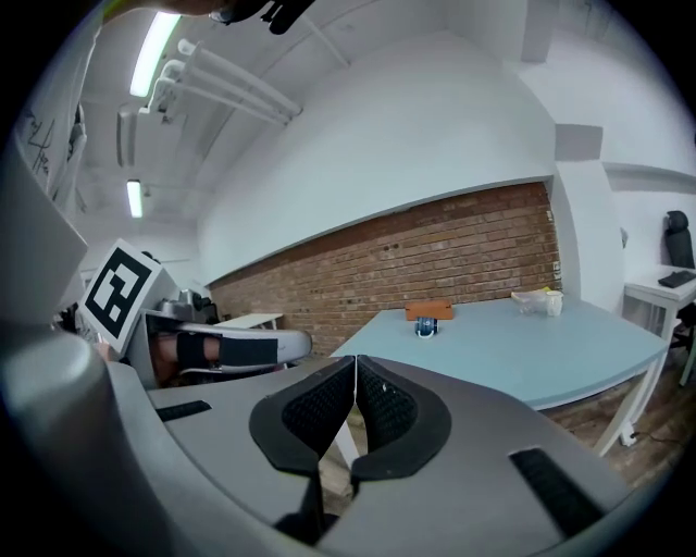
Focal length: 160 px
Operator: please estimate depth for point 209,342
A rough figure will do.
Robot: 8 cm
Operator: How far away from the viewer does point 294,319 sit? A rough figure will do.
Robot: 166 cm
Operator: Give me the depth of point 330,234. A rough figure will do.
Robot: 131 cm
Operator: Find the distance between point 216,264 and the camera. A rough figure will do.
Robot: 236 cm
Operator: Looking at this photo, what's the depth of point 300,215? A rough figure will do.
Robot: 128 cm
Operator: So how much further back is point 334,268 than point 383,233, then? A rough figure will do.
Robot: 23 cm
